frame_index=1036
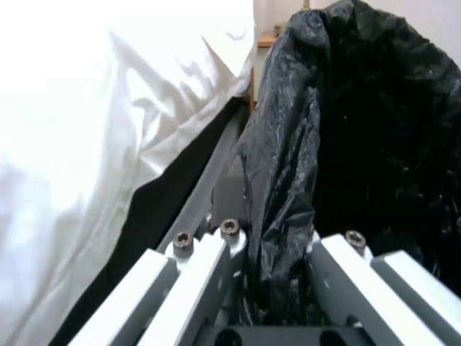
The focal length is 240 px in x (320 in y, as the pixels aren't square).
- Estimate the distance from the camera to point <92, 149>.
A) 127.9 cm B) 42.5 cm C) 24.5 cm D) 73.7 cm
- C
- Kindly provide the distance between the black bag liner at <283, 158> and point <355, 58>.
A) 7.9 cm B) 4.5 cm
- A
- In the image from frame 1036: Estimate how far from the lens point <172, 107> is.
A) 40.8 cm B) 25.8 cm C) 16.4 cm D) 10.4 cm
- A
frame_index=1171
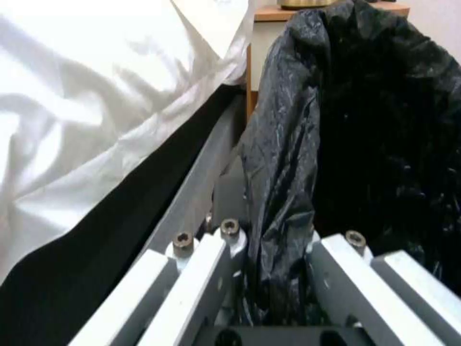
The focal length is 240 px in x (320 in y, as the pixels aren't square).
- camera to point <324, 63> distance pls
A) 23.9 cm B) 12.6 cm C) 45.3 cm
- B
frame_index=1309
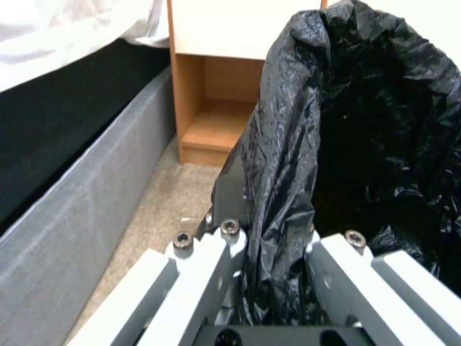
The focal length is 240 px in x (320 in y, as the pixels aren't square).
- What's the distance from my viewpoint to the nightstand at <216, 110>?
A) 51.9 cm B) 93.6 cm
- B
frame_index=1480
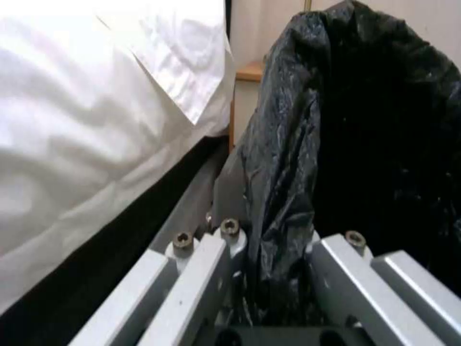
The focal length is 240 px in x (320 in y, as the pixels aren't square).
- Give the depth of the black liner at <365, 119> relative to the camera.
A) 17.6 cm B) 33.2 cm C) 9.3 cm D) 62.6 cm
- A
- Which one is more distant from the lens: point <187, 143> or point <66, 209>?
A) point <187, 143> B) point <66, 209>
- A
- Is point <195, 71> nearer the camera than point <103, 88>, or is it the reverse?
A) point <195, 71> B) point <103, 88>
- B
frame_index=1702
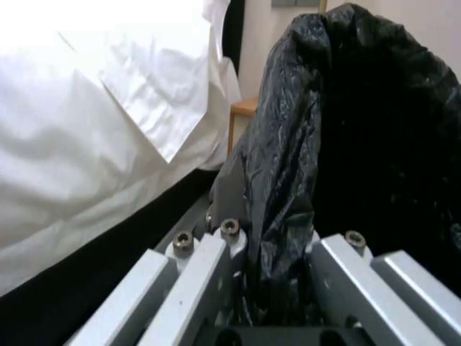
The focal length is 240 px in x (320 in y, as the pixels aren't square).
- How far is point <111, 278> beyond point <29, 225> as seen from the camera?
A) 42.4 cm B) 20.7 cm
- B
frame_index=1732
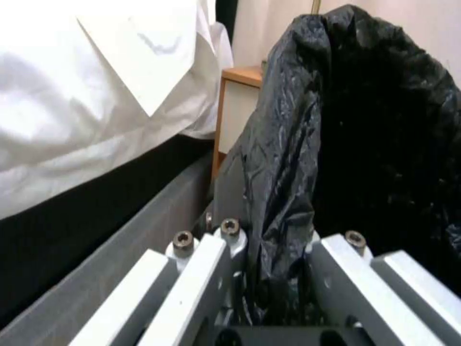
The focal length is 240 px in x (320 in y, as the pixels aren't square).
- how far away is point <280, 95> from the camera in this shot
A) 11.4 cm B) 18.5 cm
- A
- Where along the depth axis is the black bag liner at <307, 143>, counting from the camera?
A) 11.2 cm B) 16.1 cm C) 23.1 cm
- A
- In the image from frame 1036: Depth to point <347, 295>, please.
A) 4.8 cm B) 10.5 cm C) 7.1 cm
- C
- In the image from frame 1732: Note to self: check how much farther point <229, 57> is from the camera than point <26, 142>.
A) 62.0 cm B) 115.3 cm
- A
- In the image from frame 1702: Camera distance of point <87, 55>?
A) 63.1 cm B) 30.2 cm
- B
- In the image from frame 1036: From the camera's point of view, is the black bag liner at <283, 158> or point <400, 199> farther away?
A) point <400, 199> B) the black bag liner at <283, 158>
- A
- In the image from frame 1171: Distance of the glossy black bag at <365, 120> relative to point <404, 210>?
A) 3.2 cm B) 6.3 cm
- B
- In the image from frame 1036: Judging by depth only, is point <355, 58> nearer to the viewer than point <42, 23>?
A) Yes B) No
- A
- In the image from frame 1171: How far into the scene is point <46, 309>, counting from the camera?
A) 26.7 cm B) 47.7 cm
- A
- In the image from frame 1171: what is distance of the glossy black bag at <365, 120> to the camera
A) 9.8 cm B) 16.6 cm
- B
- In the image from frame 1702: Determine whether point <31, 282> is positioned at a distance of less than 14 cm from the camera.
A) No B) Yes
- A
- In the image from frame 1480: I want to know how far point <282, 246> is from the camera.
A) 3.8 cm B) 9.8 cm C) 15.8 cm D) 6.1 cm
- B
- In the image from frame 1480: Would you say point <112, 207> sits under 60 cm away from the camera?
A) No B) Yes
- B
